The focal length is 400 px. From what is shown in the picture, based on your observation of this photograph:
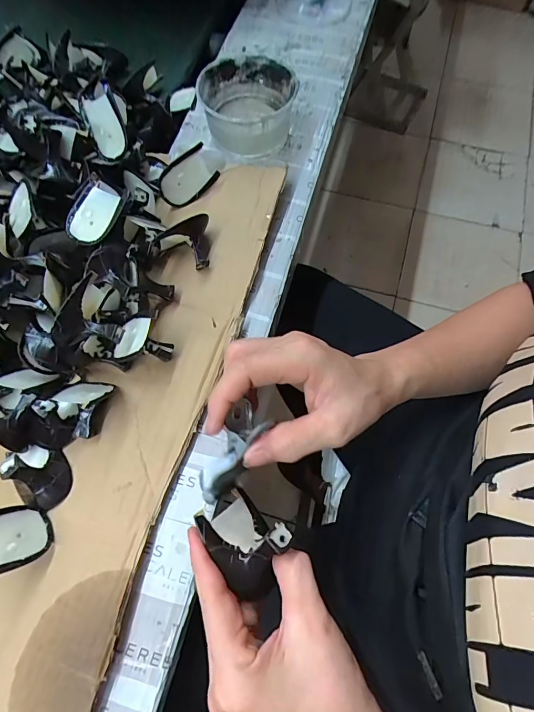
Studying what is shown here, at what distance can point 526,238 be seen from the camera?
5.335ft

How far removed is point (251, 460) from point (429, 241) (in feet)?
4.751

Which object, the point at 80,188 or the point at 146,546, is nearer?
the point at 146,546

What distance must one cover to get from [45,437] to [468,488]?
1.137 ft

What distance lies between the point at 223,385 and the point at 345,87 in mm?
526

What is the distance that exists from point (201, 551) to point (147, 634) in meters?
0.137

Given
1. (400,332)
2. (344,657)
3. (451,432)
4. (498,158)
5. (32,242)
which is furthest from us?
(498,158)

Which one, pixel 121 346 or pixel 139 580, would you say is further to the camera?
pixel 121 346

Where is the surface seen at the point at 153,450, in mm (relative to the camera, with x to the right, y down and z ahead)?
(-102, 85, 359)

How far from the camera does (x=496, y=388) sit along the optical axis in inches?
9.80

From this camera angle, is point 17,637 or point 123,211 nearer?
point 17,637

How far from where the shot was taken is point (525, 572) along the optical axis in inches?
7.29

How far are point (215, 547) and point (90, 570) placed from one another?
0.142 m

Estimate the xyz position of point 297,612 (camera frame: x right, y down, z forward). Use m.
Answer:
(0.017, 0.145, 0.225)

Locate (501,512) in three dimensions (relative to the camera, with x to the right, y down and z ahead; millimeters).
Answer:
(121, 81, 205)

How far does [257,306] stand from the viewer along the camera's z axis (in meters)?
0.428

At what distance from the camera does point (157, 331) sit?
407 millimetres

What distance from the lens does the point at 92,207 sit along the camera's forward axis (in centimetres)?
39.4

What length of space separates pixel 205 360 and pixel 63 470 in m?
0.160

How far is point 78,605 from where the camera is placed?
317mm

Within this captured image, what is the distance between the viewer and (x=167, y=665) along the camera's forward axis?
0.316 meters

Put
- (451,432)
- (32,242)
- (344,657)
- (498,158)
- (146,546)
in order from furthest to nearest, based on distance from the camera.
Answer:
(498,158) → (32,242) → (146,546) → (451,432) → (344,657)

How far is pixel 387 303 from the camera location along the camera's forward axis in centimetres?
142.5
